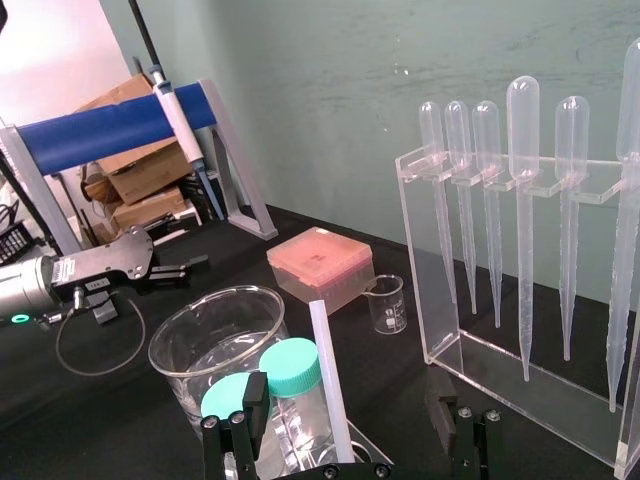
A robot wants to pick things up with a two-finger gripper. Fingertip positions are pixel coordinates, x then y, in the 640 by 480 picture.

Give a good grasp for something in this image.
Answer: [[358, 313], [417, 303]]

